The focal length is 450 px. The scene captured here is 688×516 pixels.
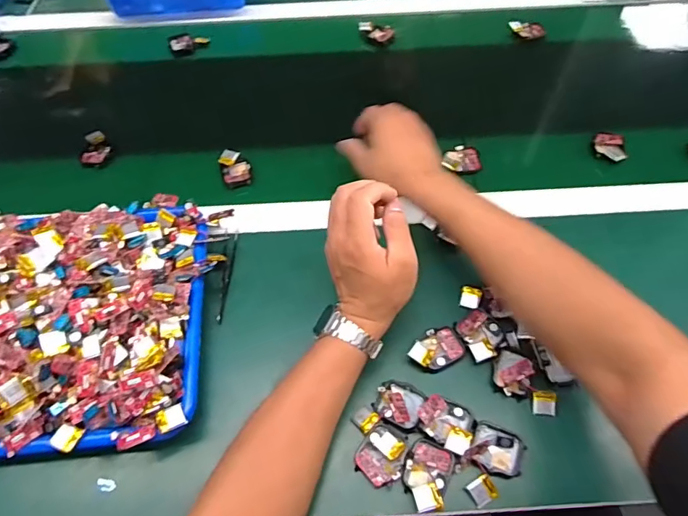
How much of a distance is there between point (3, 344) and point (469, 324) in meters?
0.422

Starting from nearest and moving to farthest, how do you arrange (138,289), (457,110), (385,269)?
(385,269) → (138,289) → (457,110)

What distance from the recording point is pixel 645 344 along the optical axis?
32.1 centimetres

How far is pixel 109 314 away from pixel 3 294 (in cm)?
10.2

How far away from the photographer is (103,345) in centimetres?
39.5

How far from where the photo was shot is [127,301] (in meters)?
0.403

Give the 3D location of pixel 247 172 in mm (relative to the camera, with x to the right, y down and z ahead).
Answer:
(-120, -107, 567)

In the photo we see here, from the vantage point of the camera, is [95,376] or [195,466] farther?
[195,466]

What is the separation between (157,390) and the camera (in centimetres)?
39.7

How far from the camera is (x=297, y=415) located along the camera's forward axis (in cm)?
35.6

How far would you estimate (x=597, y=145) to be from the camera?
582mm

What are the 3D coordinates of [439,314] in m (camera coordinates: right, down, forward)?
(0.101, 0.060, 0.480)

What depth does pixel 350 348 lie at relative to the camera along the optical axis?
38.1 cm

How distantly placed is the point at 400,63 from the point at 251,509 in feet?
3.954

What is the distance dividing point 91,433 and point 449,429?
30.9 centimetres

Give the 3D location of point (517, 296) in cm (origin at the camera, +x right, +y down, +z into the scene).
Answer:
(14.9, 3.3, 38.9)

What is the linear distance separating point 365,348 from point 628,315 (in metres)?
0.202

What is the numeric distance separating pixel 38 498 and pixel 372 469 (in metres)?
0.291

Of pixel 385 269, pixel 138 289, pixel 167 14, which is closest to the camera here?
pixel 385 269

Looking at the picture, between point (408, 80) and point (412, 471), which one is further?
point (408, 80)

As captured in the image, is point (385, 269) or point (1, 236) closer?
point (385, 269)

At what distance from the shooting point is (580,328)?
1.153ft

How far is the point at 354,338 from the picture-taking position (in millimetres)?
386
